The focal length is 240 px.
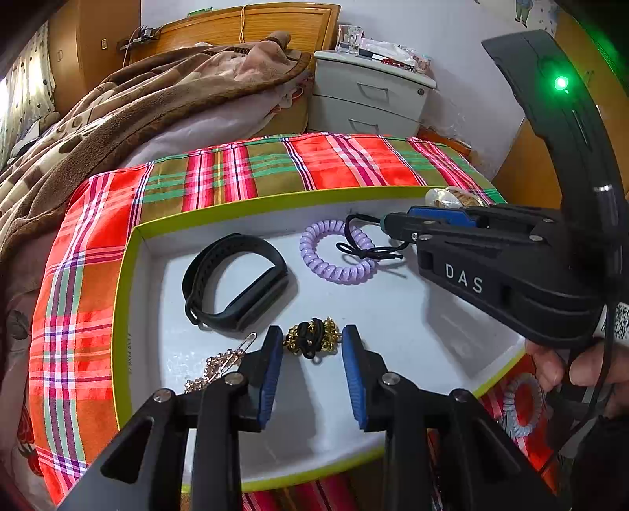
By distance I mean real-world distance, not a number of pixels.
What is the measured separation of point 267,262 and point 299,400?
0.286 ft

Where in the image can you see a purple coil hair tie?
[338, 256]

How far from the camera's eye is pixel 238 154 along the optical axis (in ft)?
0.742

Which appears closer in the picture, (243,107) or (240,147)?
(240,147)

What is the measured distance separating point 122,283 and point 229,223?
7.8cm

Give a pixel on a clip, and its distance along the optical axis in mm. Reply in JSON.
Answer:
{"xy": [220, 364], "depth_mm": 114}

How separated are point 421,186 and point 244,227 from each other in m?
0.143

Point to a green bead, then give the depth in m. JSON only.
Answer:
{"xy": [384, 223], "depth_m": 0.164}

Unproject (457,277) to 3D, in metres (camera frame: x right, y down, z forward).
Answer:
(0.052, 0.002, 0.075)

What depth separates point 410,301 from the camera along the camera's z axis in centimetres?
15.2

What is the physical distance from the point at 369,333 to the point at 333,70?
806 millimetres

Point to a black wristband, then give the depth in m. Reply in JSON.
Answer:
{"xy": [232, 281], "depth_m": 0.146}

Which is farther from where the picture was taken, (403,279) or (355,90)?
(355,90)

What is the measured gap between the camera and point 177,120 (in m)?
0.326

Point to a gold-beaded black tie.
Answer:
(313,340)

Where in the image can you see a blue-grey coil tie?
(523, 405)

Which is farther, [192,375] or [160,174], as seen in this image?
[160,174]

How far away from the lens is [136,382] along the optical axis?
91 mm

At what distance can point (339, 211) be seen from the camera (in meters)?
0.172

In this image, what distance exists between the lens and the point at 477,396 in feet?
0.292

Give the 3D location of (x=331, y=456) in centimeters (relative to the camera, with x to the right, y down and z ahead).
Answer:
(1.0, 9.3, 9.5)

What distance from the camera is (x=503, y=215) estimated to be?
111 mm

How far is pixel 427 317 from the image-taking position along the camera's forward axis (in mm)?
146
